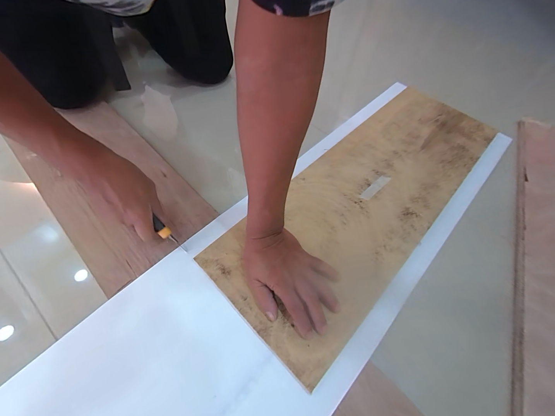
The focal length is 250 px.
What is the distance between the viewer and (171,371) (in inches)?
12.69

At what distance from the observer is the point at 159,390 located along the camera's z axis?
0.31 meters

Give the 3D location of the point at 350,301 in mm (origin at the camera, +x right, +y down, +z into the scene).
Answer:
(107, 139, 366)

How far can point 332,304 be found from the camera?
35.5cm

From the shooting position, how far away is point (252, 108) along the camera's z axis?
24.0 centimetres

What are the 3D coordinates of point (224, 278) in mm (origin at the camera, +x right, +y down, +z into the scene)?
(-81, 108, 375)

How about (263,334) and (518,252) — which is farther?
(518,252)

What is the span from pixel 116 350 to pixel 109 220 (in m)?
0.21

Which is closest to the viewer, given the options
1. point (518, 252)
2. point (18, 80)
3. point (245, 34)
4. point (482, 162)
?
point (245, 34)

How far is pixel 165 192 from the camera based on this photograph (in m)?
0.46

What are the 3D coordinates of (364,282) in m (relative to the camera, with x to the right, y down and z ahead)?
(0.135, 0.116, 0.384)

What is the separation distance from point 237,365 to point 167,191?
0.31 m

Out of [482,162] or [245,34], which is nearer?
[245,34]

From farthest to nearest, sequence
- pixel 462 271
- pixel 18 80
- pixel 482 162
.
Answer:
1. pixel 482 162
2. pixel 462 271
3. pixel 18 80

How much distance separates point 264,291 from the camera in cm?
34.9

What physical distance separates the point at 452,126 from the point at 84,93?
819 mm

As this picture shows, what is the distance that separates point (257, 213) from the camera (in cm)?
33.6

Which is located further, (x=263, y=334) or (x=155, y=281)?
(x=155, y=281)

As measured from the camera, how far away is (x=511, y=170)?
575 millimetres

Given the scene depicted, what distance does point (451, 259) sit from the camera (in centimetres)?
54.0

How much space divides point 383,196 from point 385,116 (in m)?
0.25

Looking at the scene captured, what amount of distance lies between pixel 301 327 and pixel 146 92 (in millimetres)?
922

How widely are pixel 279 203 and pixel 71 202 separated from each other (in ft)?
1.26
